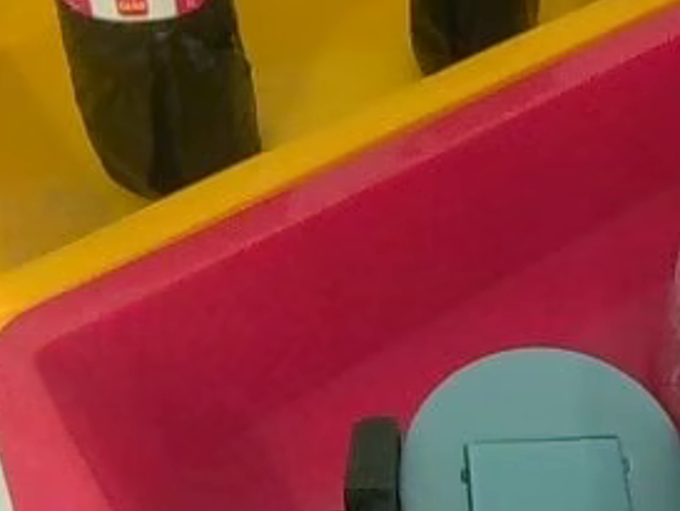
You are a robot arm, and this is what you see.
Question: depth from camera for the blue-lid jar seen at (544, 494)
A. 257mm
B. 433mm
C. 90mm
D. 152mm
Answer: D

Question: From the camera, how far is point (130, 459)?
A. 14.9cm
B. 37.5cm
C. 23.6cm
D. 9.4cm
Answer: C

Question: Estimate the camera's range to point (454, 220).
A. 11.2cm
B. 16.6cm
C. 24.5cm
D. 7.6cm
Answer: C

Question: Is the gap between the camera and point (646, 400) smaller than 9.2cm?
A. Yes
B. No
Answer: B

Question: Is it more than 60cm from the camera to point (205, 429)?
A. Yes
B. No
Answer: B

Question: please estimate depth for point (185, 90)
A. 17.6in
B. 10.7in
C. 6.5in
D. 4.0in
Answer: B

